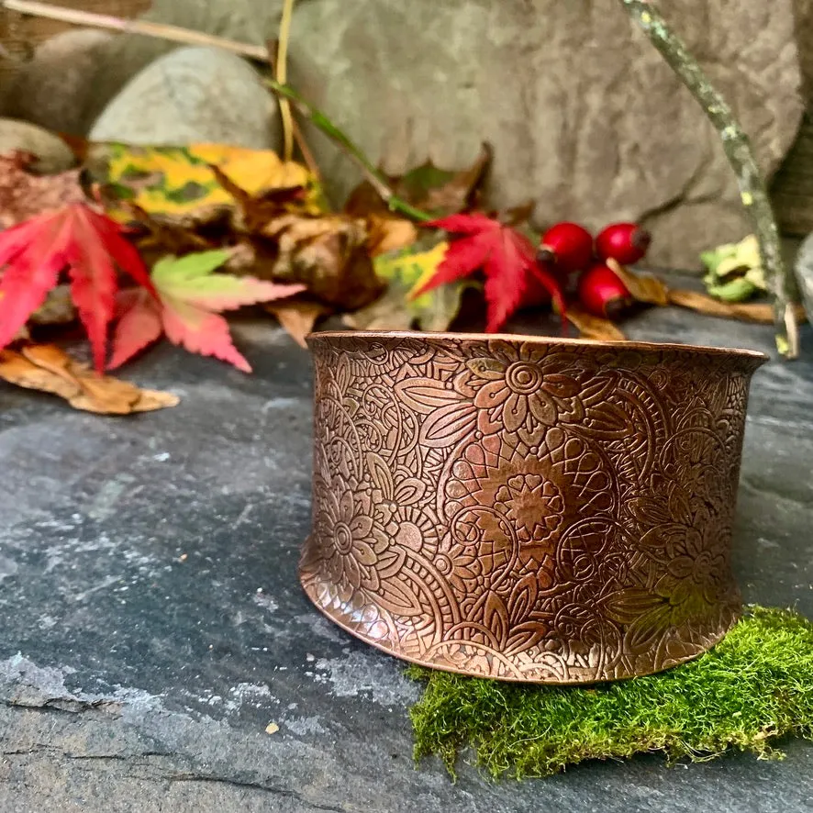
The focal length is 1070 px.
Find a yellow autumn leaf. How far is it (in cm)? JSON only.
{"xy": [195, 180], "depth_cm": 27.8}
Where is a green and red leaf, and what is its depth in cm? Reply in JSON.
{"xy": [189, 307], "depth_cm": 25.4}
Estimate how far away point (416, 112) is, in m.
0.303
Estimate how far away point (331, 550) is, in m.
0.195
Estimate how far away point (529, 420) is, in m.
0.179
